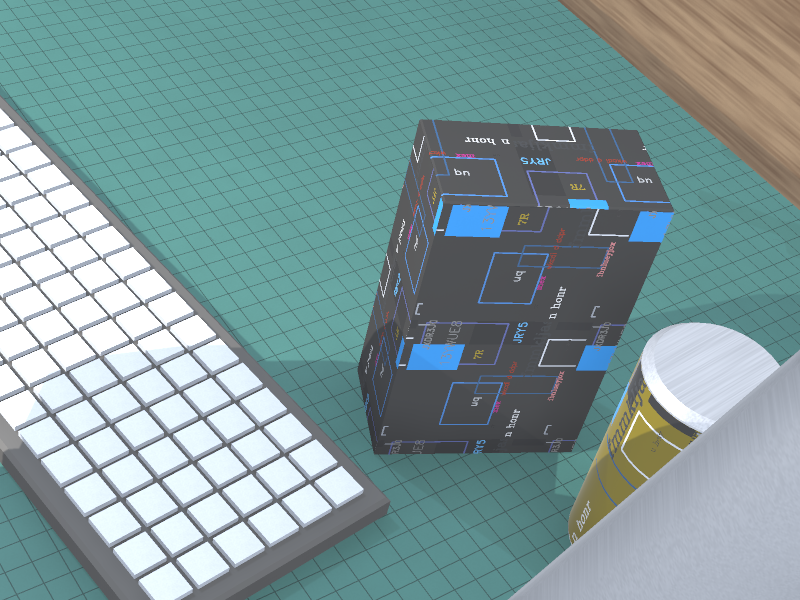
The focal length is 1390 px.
Q: Measure the width of the box located at (507, 285) from the image. Roughly is fine. Reply in plain English.
A: The physical width of the box located at (507, 285) comes out to 12 cm.
